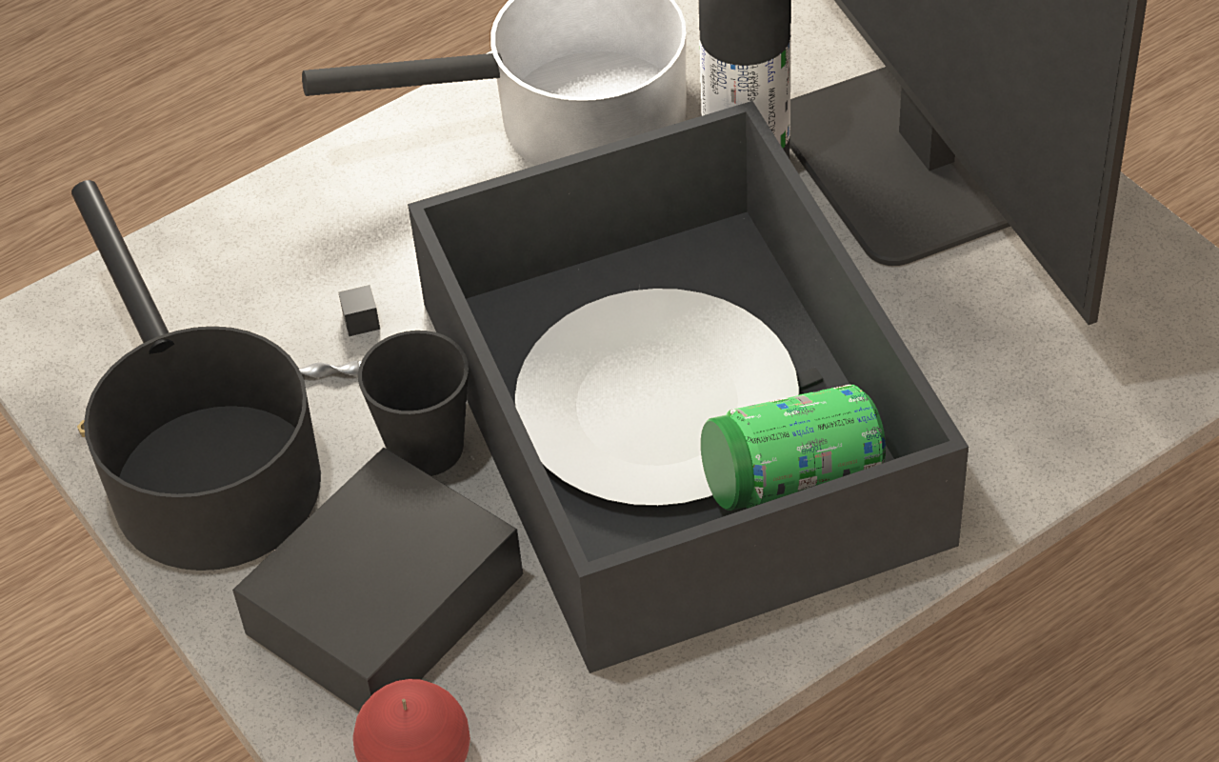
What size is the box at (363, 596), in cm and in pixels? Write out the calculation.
Physical size ~ 17.8 cm
Opposite edges: (294, 667), (464, 496)
Apparent size = sqrt((464 - 294)**2 + (667 - 496)**2) = 241 px
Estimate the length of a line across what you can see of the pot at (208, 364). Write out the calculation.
Physical size ~ 14.6 cm
Opposite edges: (96, 385), (284, 350)
Apparent size = sqrt((284 - 96)**2 + (385 - 350)**2) = 191 px
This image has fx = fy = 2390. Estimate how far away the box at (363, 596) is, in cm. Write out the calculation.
Distance = focal length * physical size / apparent size = 2390 * 17.8 / 241 = 176.5 cm
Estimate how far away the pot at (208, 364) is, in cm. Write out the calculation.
Distance = focal length * physical size / apparent size = 2390 * 14.6 / 191 = 182.7 cm
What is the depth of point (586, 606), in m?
1.693
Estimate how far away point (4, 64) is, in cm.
325.0
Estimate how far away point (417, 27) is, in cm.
325.6
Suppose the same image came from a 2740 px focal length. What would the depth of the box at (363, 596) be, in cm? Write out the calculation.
Distance = focal length * physical size / apparent size = 2740 * 17.8 / 241 = 202.4 cm
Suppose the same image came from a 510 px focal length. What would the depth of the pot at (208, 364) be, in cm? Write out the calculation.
Distance = focal length * physical size / apparent size = 510 * 14.6 / 191 = 39.0 cm
